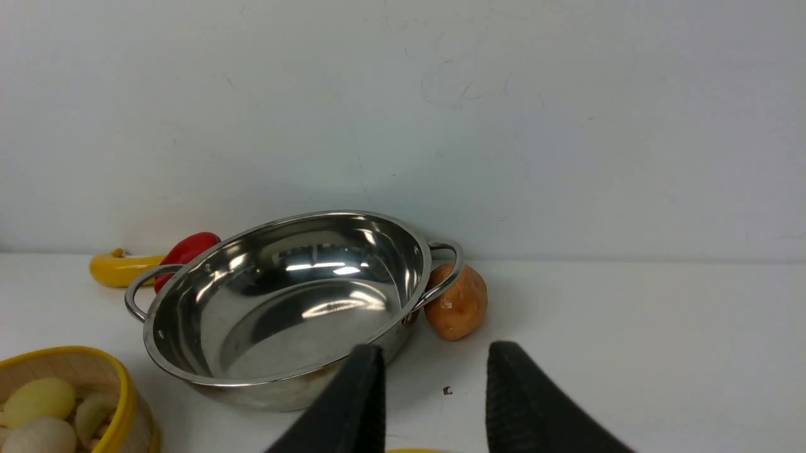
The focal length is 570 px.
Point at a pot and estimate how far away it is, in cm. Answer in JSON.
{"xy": [300, 290], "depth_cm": 65.3}
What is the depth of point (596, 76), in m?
0.52
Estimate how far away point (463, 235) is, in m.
0.66
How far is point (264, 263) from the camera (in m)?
0.65
